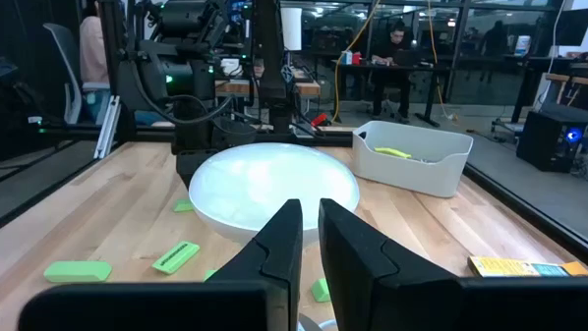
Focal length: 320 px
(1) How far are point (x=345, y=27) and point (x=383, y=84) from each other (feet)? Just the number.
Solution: 2.8
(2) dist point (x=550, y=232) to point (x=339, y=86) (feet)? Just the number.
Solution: 12.4
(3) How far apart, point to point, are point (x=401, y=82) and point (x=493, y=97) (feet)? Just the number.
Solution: 4.0
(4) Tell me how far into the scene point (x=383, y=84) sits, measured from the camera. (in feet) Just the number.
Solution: 13.3
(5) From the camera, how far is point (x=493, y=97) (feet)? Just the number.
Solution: 13.5
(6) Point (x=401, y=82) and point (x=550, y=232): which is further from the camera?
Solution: point (x=401, y=82)
